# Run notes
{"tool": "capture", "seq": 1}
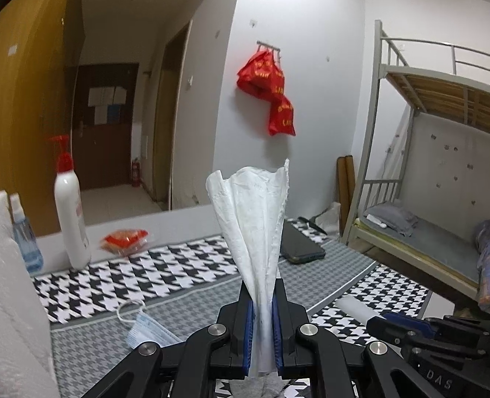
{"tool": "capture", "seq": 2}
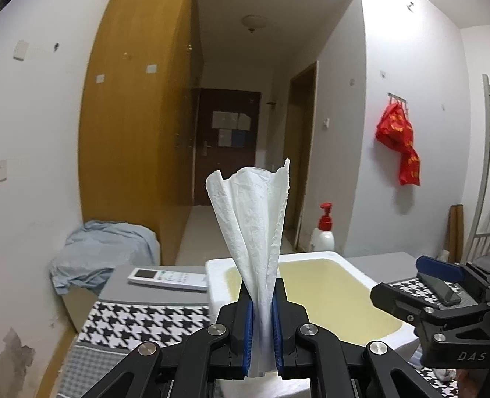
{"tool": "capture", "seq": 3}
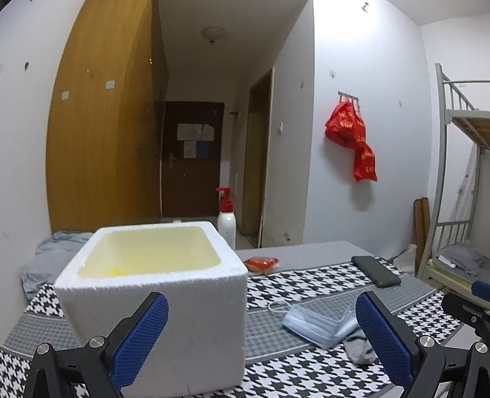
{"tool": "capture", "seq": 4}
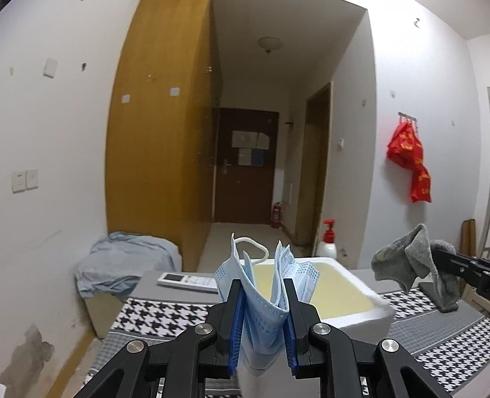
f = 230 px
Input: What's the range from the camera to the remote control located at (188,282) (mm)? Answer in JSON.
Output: {"value_mm": 526}
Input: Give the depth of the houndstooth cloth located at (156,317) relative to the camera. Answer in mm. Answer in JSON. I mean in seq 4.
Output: {"value_mm": 395}
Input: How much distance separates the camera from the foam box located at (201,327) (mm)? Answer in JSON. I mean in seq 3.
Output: {"value_mm": 169}
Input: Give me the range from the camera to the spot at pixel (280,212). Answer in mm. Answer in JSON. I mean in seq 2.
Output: {"value_mm": 121}
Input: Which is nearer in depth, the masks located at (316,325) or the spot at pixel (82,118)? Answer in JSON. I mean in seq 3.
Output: {"value": "masks located at (316,325)"}
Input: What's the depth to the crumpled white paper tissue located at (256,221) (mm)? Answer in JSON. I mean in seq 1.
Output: {"value_mm": 122}
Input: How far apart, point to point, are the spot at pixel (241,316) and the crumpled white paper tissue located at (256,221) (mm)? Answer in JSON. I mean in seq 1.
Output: {"value_mm": 54}
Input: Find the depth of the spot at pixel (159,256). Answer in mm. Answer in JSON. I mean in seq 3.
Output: {"value_mm": 301}
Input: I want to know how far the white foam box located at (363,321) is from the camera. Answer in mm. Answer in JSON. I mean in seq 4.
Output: {"value_mm": 179}
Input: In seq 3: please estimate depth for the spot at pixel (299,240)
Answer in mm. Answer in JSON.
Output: {"value_mm": 1612}
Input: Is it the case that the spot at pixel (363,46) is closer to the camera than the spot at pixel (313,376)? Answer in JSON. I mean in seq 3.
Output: {"value": false}
